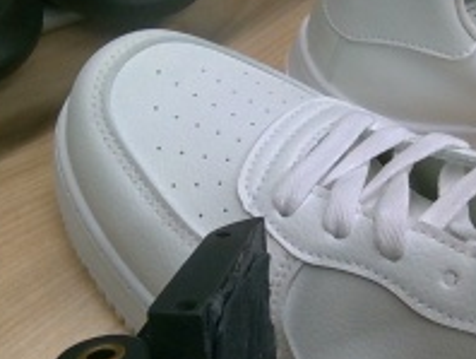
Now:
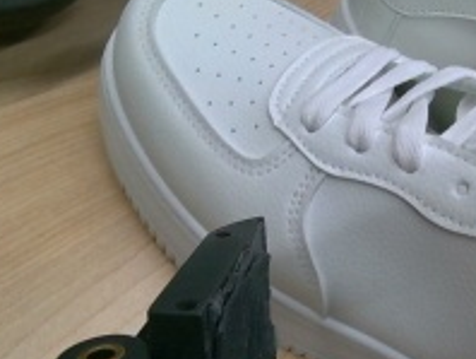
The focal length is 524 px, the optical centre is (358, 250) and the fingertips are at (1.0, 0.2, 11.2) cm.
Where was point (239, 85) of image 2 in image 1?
[204, 164]
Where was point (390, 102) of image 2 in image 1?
[368, 178]
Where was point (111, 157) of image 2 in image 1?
[71, 236]
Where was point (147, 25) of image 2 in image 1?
[101, 99]
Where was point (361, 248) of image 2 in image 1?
[344, 339]
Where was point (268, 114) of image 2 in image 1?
[237, 196]
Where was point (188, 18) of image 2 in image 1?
[146, 88]
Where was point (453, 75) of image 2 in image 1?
[434, 145]
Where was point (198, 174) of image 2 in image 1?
[165, 263]
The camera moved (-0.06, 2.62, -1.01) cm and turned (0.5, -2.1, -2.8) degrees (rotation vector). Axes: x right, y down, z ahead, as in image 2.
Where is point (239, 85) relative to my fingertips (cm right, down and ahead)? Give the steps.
In image 1: (204, 164)
Lens distortion: small
With the camera's turn undone = (204, 164) rotated by (-0.5, 2.1, 2.8) degrees = (229, 163)
Parallax in y = 163 - 85 = 78 px
Pixels from centre = 163 - 250 = -87 px
Depth = (focal length * move down - pixels from centre * move ahead) / parallax = (524 * 2.62 - (-87) * (-1.01)) / 78 = (1372.88 - 87.87) / 78 = 1285.01 / 78 = 16.5 cm
Right of the camera = (x - centre x) * depth / focal length = (239 - 358) * 16.5 / 524 = -3.7 cm
Down from the camera = (y - centre y) * depth / focal length = (85 - 250) * 16.5 / 524 = -5.2 cm
Offset = (right, down, depth) - fingertips = (-3.7, -5.2, 16.5) - (1.0, 0.2, 11.2) = (-4.7, -5.4, 5.3) cm
Would closing now pinch that exact spot? no
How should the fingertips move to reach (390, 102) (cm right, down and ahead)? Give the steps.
In image 1: (368, 178)
Lens distortion: small
With the camera's turn undone = (368, 178) rotated by (-0.5, 2.1, 2.8) degrees = (391, 184)
Parallax in y = 184 - 102 = 82 px
Pixels from centre = 184 - 250 = -66 px
Depth = (focal length * move down - pixels from centre * move ahead) / parallax = (524 * 2.62 - (-66) * (-1.01)) / 82 = (1372.88 - 66.66) / 82 = 1306.22 / 82 = 15.9 cm
Right of the camera = (x - centre x) * depth / focal length = (390 - 358) * 15.9 / 524 = 1.0 cm
Down from the camera = (y - centre y) * depth / focal length = (102 - 250) * 15.9 / 524 = -4.5 cm
Offset = (right, down, depth) - fingertips = (1.0, -4.5, 15.9) - (1.0, 0.2, 11.2) = (0.0, -4.7, 4.7) cm
Would closing now pinch that exact spot? no
